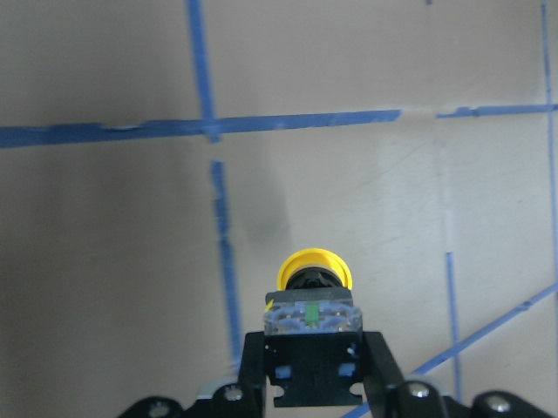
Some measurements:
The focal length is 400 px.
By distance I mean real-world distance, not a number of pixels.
Input: how far between point column 105, row 398 and point column 125, row 189
Reply in plain English.
Output: In the real scene, point column 105, row 398 and point column 125, row 189 are separated by 11.6 cm, point to point.
Input: What's the camera's distance to point column 506, row 78? Reply in plain English.
Output: The distance from the camera to point column 506, row 78 is 49.6 cm.
Input: Camera distance of point column 105, row 398? Reply in plain English.
Output: The distance between the camera and point column 105, row 398 comes out to 22.1 cm.
Input: How far back from the lens is point column 219, row 191? Reply in plain English.
Output: The estimated depth of point column 219, row 191 from the camera is 26.0 cm.
Input: Which of point column 442, row 164 and point column 40, row 284 is at the greater distance from the camera? Reply in plain English.
Output: Of the two, point column 442, row 164 and point column 40, row 284, the farther is point column 442, row 164.
Input: Work out how far point column 78, row 312 is from the camera's viewpoint. Reply in plain English.
Output: The camera is separated from point column 78, row 312 by 21.2 cm.
Input: What's the distance to point column 125, row 189 from the camera position? Reply in plain English.
Output: Seen from the camera, point column 125, row 189 lies at a depth of 22.5 cm.
Input: what is distance between point column 219, row 191 and point column 506, row 78
Reply in plain English.
Output: The direct distance between point column 219, row 191 and point column 506, row 78 works out to 42.3 cm.
